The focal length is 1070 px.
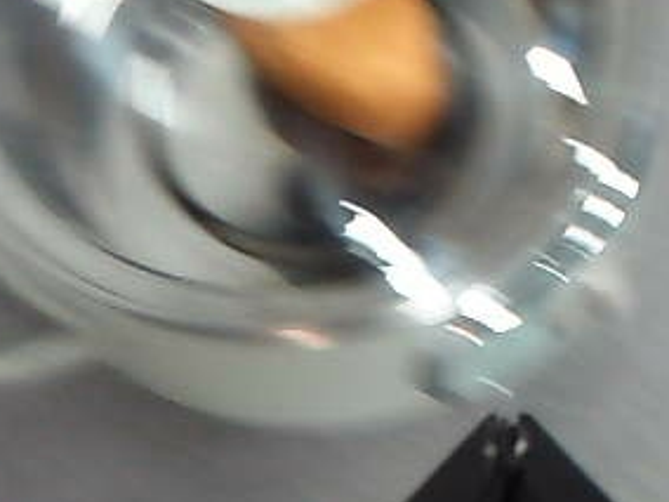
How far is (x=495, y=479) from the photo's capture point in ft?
0.358

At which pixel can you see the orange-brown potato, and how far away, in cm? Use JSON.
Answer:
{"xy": [356, 60], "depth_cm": 36.0}

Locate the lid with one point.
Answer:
(267, 22)

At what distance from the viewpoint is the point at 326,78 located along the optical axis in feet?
1.199

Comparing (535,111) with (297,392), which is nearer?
(297,392)

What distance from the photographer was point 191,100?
0.434 meters

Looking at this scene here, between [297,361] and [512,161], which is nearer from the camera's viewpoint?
[297,361]

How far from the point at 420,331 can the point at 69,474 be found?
17.7cm

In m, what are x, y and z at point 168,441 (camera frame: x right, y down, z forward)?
(-0.063, 0.074, 0.434)

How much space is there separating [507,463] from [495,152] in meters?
0.317

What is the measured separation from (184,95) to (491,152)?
12.2cm

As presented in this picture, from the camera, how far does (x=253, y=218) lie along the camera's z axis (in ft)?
1.374

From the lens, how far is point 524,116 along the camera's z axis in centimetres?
41.9

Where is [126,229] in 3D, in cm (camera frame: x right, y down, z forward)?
(-7.3, -0.8, 40.1)

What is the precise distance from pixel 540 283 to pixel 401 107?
0.092 m

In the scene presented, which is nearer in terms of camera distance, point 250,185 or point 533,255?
point 533,255

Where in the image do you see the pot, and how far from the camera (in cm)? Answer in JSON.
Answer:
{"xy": [243, 354], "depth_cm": 31.9}

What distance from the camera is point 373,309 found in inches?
12.21

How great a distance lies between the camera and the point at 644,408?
1.393 feet

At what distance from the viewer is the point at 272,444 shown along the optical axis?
431mm
